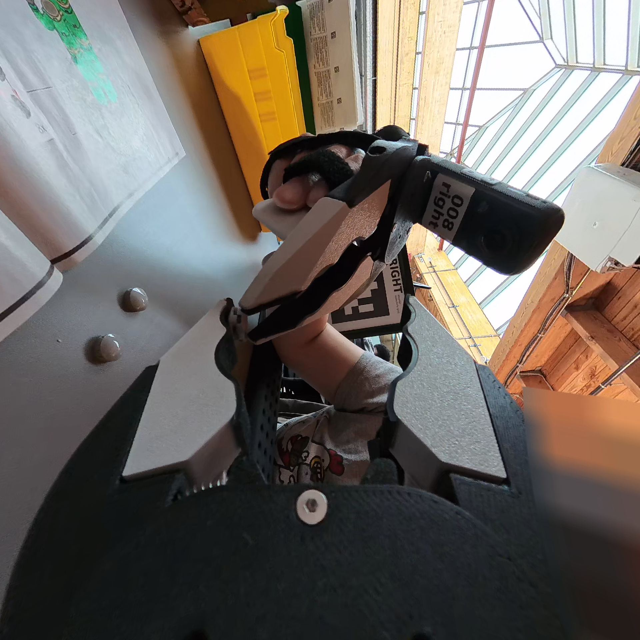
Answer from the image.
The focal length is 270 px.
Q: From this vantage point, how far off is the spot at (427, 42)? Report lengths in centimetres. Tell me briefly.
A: The range from the camera to the spot at (427, 42) is 468.3 cm.
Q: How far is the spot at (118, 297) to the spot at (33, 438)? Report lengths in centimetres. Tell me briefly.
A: distance from the spot at (118, 297) to the spot at (33, 438) is roughly 8.3 cm
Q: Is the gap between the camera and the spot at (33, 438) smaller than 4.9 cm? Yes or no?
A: No
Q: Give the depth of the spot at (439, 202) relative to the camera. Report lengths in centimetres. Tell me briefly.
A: The depth of the spot at (439, 202) is 18.9 cm.
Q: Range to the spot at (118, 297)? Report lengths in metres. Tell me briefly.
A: The spot at (118, 297) is at a depth of 0.167 m.
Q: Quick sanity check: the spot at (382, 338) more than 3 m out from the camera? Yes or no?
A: Yes
